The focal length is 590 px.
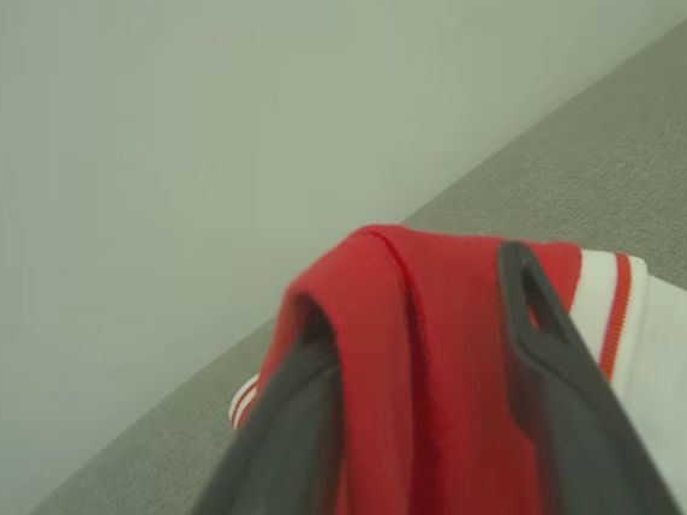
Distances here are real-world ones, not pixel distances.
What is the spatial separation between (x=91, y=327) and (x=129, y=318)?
0.02m

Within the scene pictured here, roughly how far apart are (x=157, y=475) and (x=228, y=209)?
0.638 ft

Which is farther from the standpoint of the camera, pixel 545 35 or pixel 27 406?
pixel 545 35

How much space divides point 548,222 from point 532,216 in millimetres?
15

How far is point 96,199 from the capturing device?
401 mm

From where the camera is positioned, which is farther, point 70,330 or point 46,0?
point 70,330

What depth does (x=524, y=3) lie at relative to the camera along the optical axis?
1.617 feet

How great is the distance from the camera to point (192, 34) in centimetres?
39.5

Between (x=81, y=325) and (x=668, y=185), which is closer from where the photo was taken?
(x=668, y=185)

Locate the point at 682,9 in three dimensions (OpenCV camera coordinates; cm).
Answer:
(36.8, -27.5, 57.6)

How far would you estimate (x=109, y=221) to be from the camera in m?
0.41

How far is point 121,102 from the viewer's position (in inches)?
15.33

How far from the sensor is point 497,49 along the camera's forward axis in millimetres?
497

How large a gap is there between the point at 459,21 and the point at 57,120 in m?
0.30

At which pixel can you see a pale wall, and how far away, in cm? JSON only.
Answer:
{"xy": [54, 6], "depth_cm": 35.9}

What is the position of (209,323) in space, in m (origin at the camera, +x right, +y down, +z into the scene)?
(-0.095, 0.048, 0.458)

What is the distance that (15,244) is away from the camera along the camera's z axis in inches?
15.29

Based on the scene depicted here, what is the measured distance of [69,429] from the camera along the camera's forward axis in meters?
0.44
